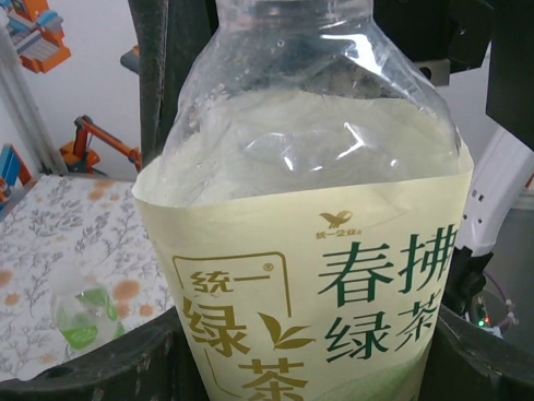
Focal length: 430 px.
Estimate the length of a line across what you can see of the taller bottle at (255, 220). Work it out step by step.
Real span ≈ 6.1 cm
Endpoints: (135, 191), (448, 267)
Apparent span = sqrt((448 - 135)^2 + (267 - 191)^2) = 322 px
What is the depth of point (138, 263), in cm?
68.7
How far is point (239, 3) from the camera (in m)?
0.072
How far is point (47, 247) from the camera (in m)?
0.707
